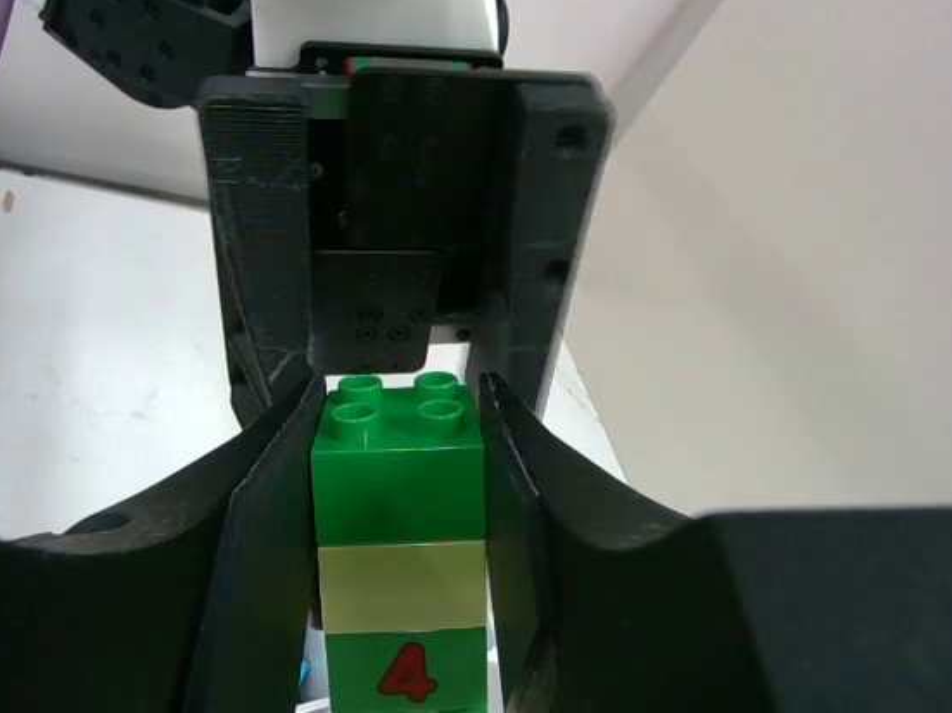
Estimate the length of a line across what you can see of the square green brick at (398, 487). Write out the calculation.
Real size: about 3.1 cm
Endpoints: (394, 390), (401, 542)
Size in the image = sqrt((401 - 394)^2 + (542 - 390)^2) = 152 px
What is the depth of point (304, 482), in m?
0.114
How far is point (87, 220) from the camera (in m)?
0.697
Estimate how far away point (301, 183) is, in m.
0.150
